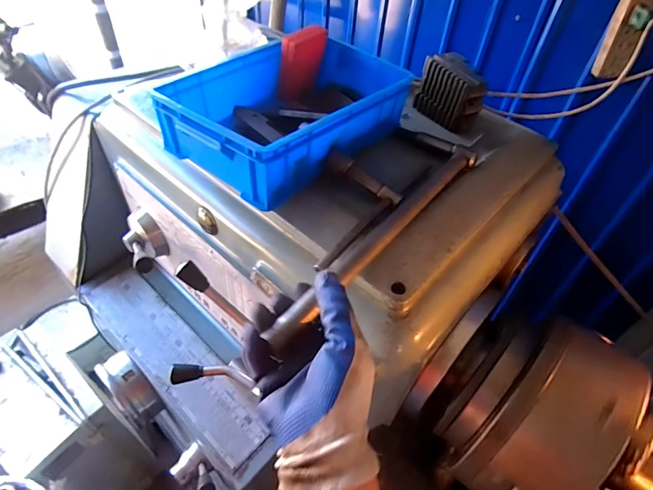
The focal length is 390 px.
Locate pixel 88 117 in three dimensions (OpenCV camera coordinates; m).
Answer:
(-0.409, -0.219, 0.679)

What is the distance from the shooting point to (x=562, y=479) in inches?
14.92

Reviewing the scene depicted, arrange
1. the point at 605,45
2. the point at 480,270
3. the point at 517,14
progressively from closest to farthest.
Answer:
the point at 480,270
the point at 605,45
the point at 517,14

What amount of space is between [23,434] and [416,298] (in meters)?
1.072

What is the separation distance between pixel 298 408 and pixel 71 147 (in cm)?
71.4

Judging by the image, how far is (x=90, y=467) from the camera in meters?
1.067

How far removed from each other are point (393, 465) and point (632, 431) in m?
0.343

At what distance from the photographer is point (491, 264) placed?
50.7 centimetres

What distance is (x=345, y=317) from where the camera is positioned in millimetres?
293

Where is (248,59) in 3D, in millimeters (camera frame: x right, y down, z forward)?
(-107, -253, 539)

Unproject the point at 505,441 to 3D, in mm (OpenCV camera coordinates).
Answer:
(183, 201, 403)

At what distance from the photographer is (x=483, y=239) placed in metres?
0.498

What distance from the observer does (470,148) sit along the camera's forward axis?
55.2 centimetres

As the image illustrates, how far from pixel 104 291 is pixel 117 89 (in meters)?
0.418

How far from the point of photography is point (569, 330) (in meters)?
0.445

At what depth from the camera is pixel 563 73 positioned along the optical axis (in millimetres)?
895

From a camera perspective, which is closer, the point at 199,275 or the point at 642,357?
the point at 199,275

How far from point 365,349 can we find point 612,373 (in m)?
0.294

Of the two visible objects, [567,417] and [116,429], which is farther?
[116,429]

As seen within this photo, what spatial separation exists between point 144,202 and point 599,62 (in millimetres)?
932

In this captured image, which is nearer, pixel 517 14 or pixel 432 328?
pixel 432 328

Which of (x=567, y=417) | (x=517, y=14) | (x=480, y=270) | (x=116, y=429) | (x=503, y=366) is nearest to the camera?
(x=567, y=417)

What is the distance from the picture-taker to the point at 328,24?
1308 mm
